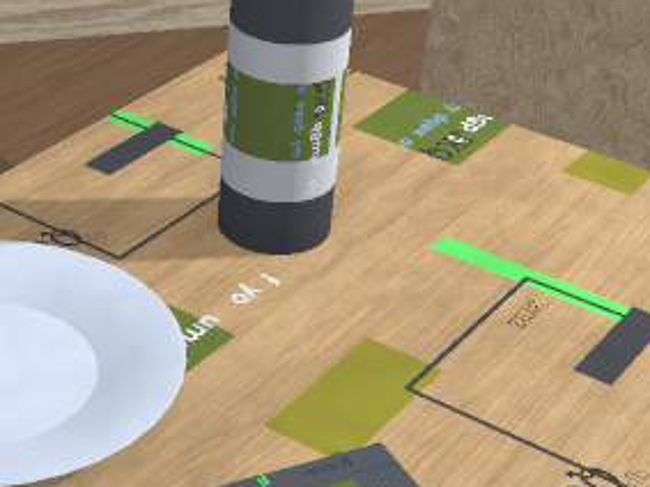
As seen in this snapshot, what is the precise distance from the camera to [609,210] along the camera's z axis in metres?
1.12

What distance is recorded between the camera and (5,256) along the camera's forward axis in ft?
3.19

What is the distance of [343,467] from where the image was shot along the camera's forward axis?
2.649 ft

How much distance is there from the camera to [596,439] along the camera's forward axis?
895 millimetres

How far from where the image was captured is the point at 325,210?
1032 millimetres

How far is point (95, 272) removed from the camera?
964 millimetres

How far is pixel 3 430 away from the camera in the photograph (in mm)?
845
